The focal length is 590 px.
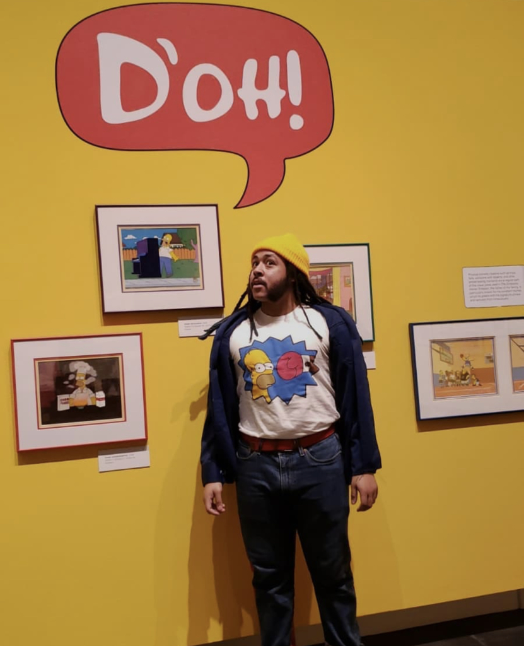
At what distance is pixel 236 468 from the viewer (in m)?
1.98

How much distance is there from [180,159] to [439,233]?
1080mm

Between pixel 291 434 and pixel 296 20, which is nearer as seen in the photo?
pixel 291 434

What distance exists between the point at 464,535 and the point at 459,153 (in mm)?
1563

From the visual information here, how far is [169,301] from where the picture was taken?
2.17 meters

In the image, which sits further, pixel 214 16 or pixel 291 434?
pixel 214 16

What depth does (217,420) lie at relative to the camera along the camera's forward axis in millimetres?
1964

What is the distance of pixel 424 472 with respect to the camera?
238 centimetres

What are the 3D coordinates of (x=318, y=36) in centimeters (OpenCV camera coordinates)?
(22, -113, 233)

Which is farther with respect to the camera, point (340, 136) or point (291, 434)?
point (340, 136)

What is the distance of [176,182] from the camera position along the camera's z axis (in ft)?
7.25

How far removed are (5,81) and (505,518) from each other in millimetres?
2554

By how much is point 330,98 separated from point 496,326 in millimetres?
1146

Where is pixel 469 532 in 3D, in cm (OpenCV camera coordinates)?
(84, 85, 241)

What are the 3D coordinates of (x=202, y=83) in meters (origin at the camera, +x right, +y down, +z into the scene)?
(-0.23, -0.90, 2.23)

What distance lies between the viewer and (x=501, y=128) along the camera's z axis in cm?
249

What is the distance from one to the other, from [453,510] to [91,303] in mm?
1640

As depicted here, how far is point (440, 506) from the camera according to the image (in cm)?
238

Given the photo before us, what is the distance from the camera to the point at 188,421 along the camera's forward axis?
2.20 metres

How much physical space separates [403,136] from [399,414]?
112cm

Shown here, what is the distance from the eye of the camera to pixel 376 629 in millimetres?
2422
